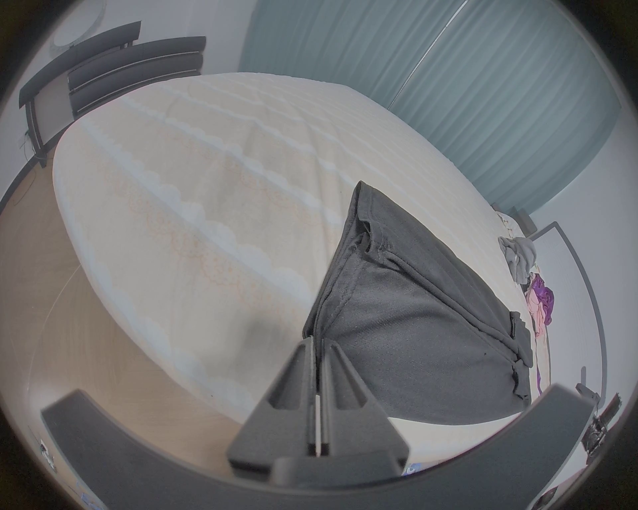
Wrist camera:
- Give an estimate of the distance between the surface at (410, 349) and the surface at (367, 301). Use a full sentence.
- Between the surface at (410, 349) and the surface at (367, 301), the distance is 5.5 cm.
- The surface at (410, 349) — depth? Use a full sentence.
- The distance between the lens and the surface at (410, 349) is 11.4 cm.
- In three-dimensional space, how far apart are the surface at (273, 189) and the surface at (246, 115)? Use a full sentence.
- The real-world distance between the surface at (273, 189) and the surface at (246, 115) is approximately 16.0 cm.
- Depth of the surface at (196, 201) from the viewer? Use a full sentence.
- Measured from the camera, the surface at (196, 201) is 10.7 cm away.
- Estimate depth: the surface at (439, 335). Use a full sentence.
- The range from the camera to the surface at (439, 335) is 13.1 cm.
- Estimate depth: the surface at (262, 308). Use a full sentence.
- From where the picture was taken, the surface at (262, 308) is about 9.6 cm away.
